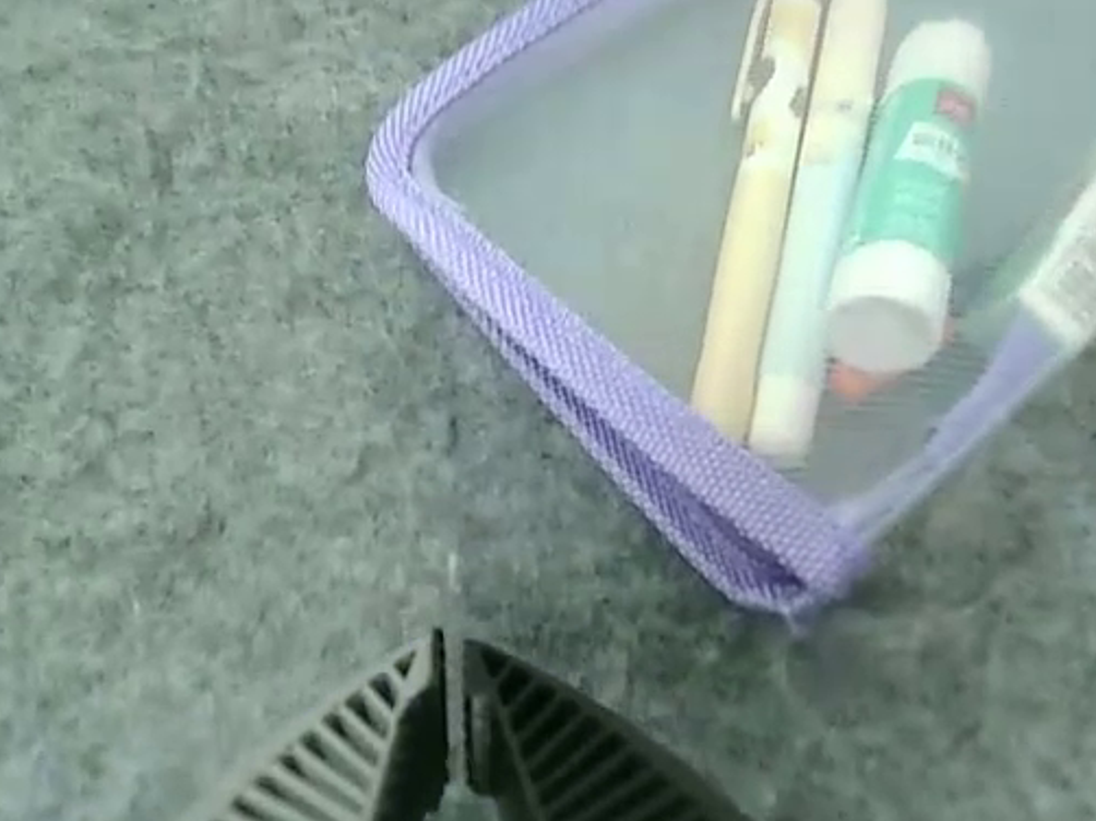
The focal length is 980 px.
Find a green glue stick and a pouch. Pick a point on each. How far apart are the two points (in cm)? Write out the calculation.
Green glue stick: at (891, 280), depth ≈ 16.3 cm
Pouch: at (557, 169), depth ≈ 20.5 cm
Difference in the image plane ≈ 6.3 cm
Depth difference = 20.5 - 16.3 = 4.2 cm
Straight-line distance = √(difference in the image plane² + depth difference²) = √(6.3² + 4.2²) = 7.6 cm
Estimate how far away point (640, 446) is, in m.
0.15
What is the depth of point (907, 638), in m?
0.17
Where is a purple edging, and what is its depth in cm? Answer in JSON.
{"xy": [765, 542], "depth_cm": 14.9}
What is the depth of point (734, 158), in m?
0.21
